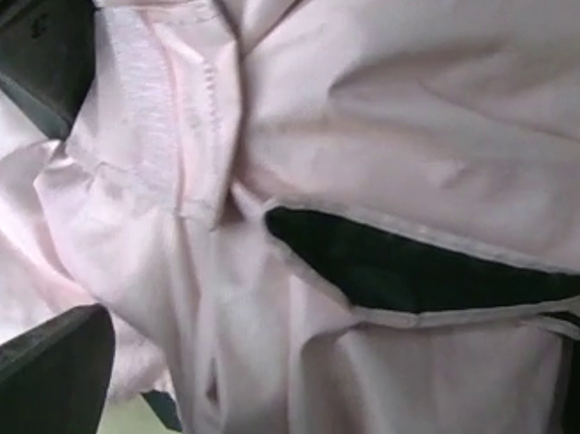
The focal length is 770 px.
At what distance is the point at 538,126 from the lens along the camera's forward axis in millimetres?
105

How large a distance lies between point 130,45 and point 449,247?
55 millimetres

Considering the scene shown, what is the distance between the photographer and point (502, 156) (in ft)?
0.34

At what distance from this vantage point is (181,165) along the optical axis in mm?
113

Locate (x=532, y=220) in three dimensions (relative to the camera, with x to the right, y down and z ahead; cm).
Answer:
(3.4, 0.0, 10.4)

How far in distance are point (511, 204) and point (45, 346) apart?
0.244 feet

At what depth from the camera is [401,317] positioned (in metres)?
0.11

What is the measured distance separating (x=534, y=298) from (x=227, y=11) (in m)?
0.06

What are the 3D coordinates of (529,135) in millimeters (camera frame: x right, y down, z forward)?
(33, -11, 103)

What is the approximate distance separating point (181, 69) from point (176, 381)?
0.05 metres

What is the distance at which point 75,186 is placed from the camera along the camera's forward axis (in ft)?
0.49

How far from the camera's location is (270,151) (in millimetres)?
106

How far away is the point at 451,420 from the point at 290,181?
4.2cm

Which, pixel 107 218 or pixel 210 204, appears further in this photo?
pixel 107 218

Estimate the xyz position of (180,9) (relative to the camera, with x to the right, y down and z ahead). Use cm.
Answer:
(-1.4, -2.8, 10.3)

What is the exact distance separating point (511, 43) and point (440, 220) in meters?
0.03

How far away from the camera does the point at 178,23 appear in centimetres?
10.5

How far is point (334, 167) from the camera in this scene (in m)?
0.10

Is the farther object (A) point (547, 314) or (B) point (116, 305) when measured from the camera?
(B) point (116, 305)

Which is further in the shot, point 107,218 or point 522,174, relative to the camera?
point 107,218

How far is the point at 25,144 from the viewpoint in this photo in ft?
0.62
